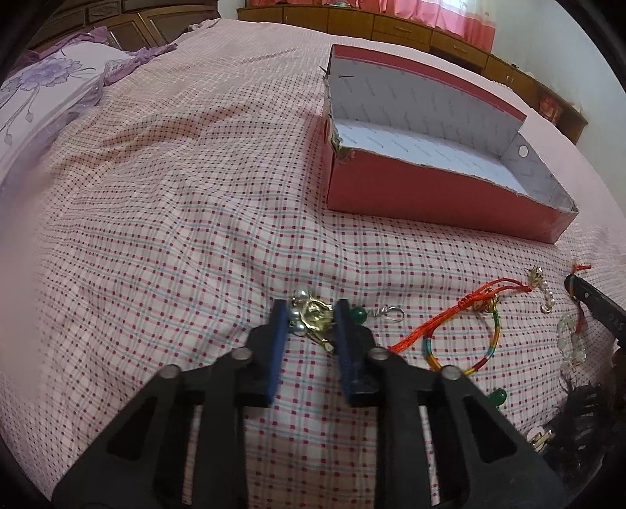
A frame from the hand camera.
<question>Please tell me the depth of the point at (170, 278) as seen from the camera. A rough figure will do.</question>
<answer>11 centimetres</answer>
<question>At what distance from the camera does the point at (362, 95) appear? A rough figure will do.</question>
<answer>20 centimetres</answer>
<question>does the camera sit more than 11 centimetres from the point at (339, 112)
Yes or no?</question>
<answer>yes</answer>
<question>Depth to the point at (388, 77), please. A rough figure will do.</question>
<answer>18 centimetres</answer>
